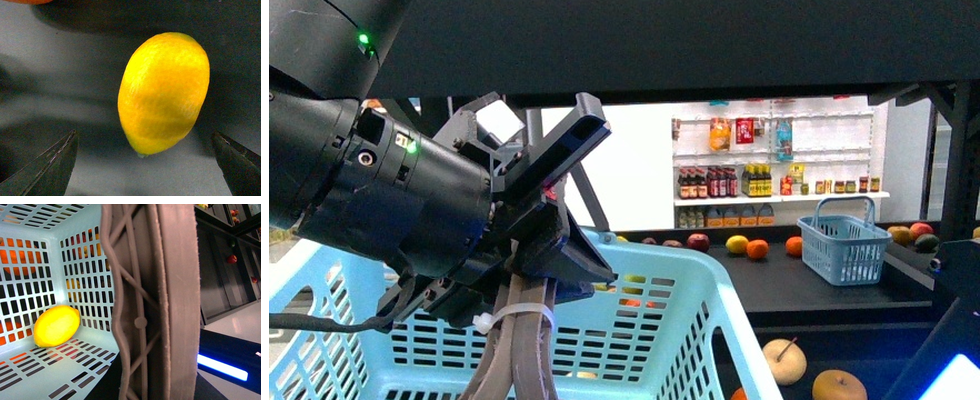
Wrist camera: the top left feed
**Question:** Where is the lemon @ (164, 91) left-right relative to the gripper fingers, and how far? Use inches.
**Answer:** 0.4 inches right

